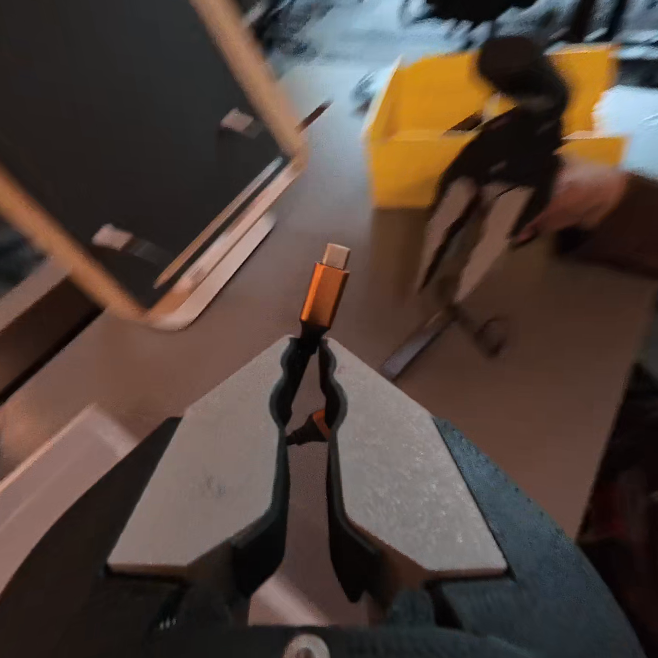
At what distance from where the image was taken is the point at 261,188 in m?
0.503

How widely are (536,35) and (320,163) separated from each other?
17.19 inches

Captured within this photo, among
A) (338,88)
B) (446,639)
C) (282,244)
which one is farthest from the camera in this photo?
(338,88)

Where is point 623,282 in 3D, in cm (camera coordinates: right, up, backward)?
(32.1, 4.5, -47.1)

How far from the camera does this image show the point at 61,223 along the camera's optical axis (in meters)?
0.352

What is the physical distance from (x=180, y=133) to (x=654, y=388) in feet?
2.177

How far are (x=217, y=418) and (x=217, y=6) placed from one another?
21.65 inches

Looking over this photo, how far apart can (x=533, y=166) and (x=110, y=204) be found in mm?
369

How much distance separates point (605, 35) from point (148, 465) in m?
2.524

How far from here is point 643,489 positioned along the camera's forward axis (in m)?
0.386

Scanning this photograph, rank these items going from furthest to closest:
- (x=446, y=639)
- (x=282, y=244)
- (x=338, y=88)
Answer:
1. (x=338, y=88)
2. (x=282, y=244)
3. (x=446, y=639)

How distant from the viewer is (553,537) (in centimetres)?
6.7

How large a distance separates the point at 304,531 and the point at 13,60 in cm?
45.6

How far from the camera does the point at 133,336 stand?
0.502m

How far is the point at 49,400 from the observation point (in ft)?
1.480

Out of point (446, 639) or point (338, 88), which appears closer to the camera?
point (446, 639)

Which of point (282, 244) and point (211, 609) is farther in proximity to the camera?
point (282, 244)

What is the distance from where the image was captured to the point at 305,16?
11.811 feet

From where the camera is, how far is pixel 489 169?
0.376 metres

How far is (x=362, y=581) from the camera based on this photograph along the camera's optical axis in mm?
68

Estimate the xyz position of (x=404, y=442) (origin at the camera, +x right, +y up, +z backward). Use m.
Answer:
(0.016, -0.026, -0.087)

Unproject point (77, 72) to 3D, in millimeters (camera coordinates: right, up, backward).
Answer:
(-224, 222, -379)
